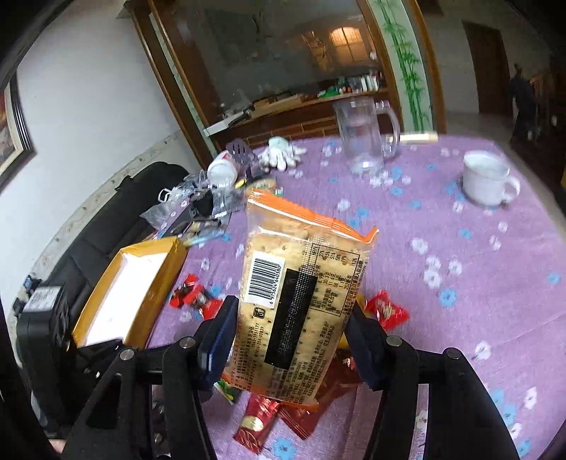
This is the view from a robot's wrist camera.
the cracker pack - width	5.6cm
deeper of the desk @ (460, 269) and the cracker pack	The desk
